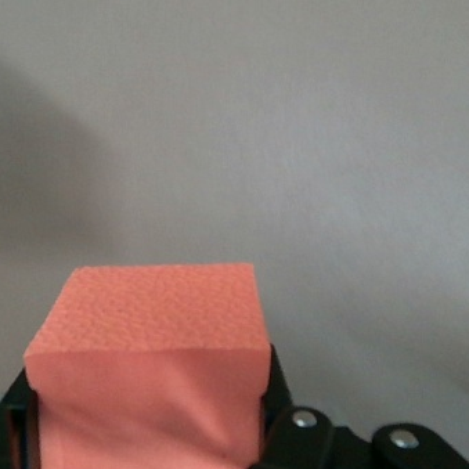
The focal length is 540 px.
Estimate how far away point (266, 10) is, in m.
0.285
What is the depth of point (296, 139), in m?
0.305
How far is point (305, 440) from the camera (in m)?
0.107
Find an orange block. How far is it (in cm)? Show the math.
Pixel: (148, 357)
Endpoints: (32, 386), (266, 386)
Apparent size = 266 - 32 = 234 px
True size ≈ 5.6 cm
Distance from the camera = focal length × true size / apparent size = 540 × 5.6 / 234 = 12.9 cm
